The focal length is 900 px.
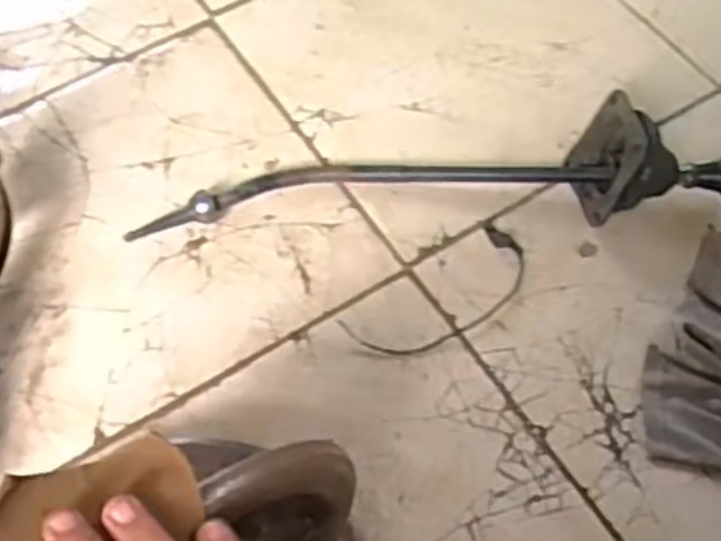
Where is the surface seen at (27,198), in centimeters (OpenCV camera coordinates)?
(-32.5, -7.1, 89.2)

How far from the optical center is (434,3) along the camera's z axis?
971 millimetres

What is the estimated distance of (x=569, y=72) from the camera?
910mm

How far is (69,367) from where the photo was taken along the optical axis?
803 millimetres

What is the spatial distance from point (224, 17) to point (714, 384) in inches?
24.61

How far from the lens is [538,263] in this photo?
32.32 inches

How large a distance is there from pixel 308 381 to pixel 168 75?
1.246 feet

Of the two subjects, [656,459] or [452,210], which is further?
[452,210]

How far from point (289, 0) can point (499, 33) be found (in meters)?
0.233

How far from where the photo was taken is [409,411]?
762 millimetres

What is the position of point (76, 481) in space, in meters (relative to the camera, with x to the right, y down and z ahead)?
(-0.130, 0.096, 0.417)

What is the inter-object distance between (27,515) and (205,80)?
2.037 ft

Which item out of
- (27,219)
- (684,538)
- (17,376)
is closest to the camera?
(684,538)

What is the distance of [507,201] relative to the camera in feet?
2.799

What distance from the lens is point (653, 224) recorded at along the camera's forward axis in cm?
83.0

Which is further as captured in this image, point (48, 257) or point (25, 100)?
point (25, 100)

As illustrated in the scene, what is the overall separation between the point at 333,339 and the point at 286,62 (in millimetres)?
319

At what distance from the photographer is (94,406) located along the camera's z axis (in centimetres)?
78.4

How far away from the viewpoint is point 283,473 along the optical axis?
1.508 ft

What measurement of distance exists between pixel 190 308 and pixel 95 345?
3.48 inches

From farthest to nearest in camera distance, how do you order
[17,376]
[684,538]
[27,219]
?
[27,219]
[17,376]
[684,538]

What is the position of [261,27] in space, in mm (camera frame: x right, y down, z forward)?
(-106, -261, 971)

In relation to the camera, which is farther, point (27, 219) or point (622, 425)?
point (27, 219)
